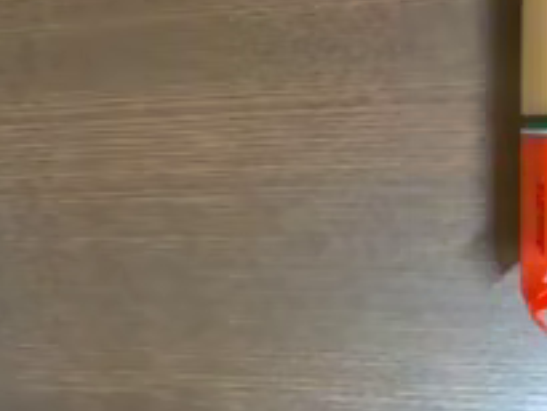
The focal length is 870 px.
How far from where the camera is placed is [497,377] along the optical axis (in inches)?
13.17

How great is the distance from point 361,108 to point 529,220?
65 millimetres

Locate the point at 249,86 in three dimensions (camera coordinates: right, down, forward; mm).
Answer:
(-10, -41, 319)

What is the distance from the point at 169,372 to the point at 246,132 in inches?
3.77

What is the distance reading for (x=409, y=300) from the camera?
0.330m

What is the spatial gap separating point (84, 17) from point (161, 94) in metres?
0.040

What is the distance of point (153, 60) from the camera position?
12.53 inches

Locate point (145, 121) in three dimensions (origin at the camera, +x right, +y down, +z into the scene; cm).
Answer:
(-4.7, -3.1, 32.1)

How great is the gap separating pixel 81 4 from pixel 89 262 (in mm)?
95

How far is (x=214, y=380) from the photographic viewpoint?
1.099 feet

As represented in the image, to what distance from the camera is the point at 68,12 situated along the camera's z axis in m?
0.316

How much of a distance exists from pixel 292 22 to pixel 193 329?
115mm

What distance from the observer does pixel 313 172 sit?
32.4cm

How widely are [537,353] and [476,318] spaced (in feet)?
0.080

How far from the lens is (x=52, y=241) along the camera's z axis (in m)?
0.327

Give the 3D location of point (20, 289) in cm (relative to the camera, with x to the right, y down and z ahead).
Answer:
(-9.9, 3.2, 33.0)

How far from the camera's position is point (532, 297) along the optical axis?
309mm

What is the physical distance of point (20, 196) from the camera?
325mm
